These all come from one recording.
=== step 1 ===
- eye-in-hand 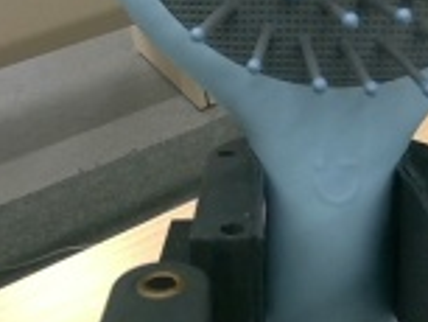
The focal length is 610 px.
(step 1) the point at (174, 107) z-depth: 79.1 in
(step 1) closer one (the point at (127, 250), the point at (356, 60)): the point at (356, 60)
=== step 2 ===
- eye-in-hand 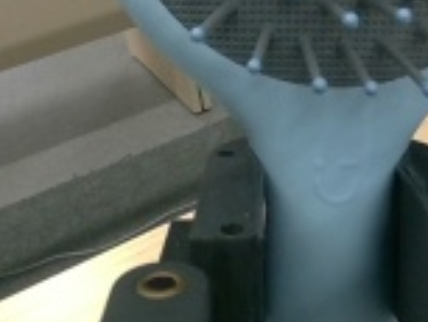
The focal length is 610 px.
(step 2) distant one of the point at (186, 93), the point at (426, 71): the point at (186, 93)
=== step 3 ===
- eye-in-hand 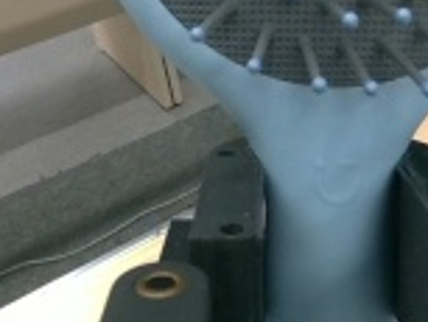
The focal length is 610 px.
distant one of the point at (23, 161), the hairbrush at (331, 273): the point at (23, 161)
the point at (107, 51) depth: 88.2 in
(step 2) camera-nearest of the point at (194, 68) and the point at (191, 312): the point at (191, 312)
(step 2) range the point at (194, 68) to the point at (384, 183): 1.3 in
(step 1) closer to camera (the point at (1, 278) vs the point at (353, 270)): the point at (353, 270)
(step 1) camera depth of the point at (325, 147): 3.5 in
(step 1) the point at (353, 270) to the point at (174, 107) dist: 76.1 in
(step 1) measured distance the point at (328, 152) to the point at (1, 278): 59.7 in
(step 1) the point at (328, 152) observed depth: 3.5 in
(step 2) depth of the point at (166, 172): 68.3 in
